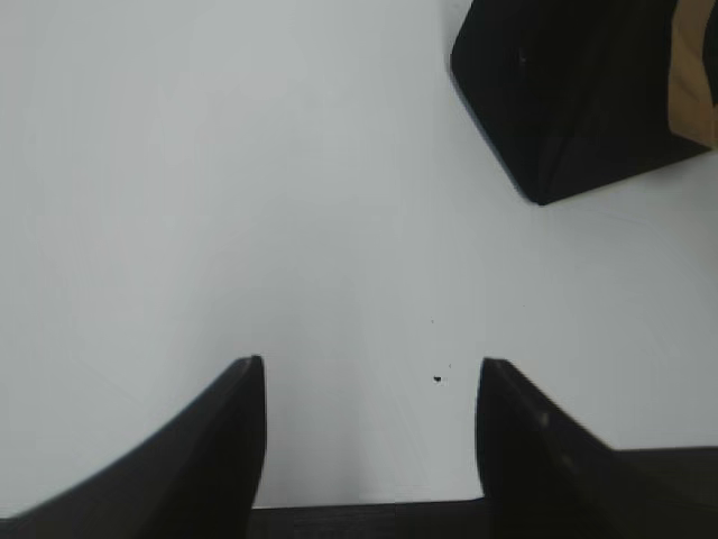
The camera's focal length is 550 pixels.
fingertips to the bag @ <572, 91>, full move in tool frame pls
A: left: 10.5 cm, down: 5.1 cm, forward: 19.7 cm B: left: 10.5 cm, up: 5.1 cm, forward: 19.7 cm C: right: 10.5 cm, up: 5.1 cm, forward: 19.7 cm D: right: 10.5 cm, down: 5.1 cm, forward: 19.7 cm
C
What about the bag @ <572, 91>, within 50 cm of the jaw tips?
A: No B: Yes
B
